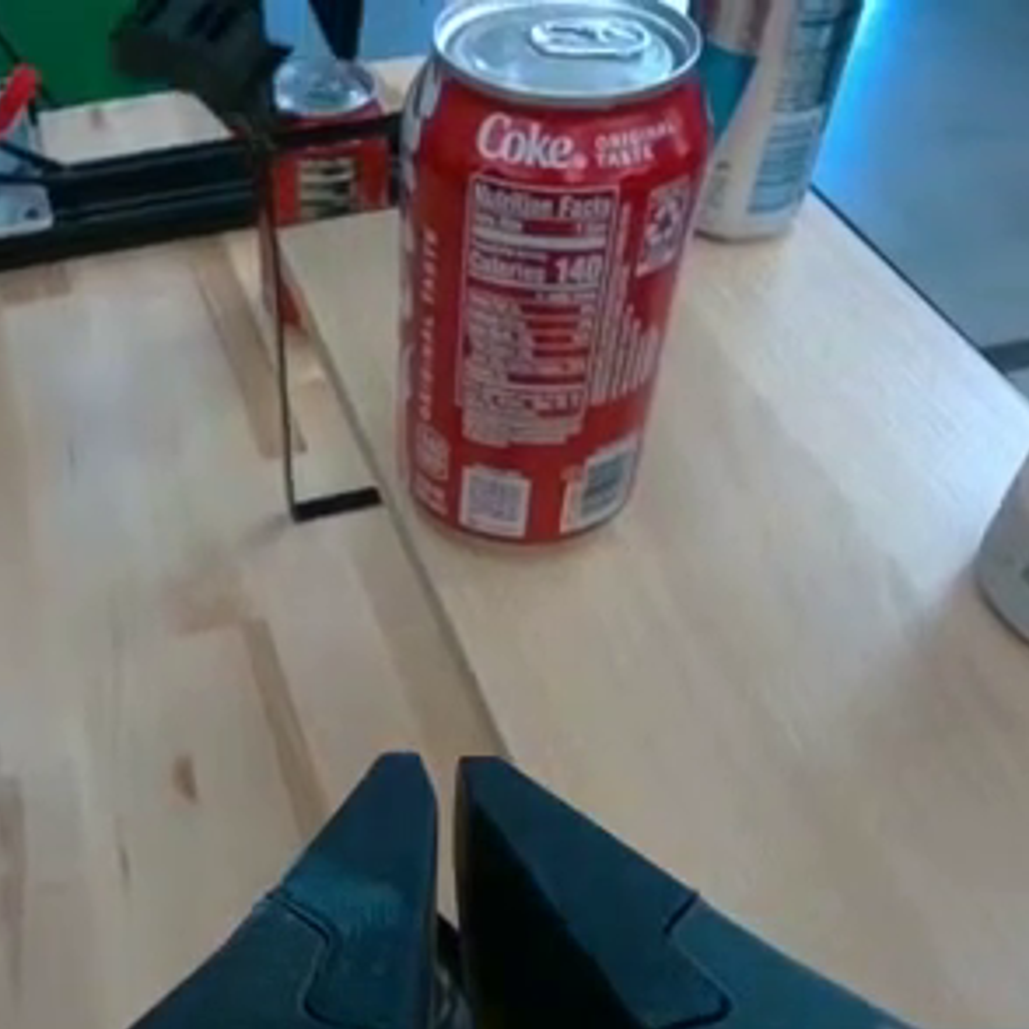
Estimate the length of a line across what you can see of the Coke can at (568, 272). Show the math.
Actual size ~ 5.9 cm
Endpoints: (405, 270), (678, 274)
Size in pixels = sqrt((678 - 405)**2 + (274 - 270)**2) = 273 px
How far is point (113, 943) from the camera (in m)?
0.392
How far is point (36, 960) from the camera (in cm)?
38.9
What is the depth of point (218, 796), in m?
0.430
